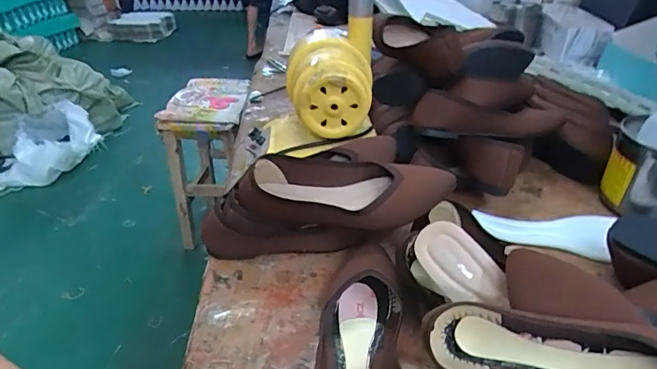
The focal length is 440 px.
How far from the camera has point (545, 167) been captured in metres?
0.704

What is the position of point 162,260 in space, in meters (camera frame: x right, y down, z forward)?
(-0.610, 0.281, 1.626)

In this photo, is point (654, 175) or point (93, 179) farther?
point (93, 179)

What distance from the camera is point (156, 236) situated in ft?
5.674

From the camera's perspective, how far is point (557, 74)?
2.958 feet

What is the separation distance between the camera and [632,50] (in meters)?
0.953

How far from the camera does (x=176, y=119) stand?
140.3cm

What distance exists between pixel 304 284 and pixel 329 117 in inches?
8.84

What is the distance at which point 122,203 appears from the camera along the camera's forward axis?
1942mm

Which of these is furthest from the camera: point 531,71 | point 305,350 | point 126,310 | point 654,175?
point 126,310

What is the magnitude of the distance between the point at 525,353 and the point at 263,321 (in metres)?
0.254

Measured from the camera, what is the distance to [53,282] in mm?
1543

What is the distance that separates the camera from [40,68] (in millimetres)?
2425

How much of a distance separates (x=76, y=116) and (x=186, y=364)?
7.332 ft

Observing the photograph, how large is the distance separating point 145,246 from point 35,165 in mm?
827

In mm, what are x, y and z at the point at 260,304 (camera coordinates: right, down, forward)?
(-74, 131, 479)

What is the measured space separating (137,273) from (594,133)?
4.777ft

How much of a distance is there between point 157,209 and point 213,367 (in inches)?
63.78

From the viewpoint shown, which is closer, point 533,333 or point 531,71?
point 533,333

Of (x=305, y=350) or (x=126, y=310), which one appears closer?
(x=305, y=350)

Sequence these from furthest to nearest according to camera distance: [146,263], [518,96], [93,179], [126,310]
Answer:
1. [93,179]
2. [146,263]
3. [126,310]
4. [518,96]

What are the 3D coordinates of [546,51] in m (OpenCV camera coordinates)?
(0.569, -0.348, 1.132)

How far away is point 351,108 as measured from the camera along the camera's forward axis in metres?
0.580
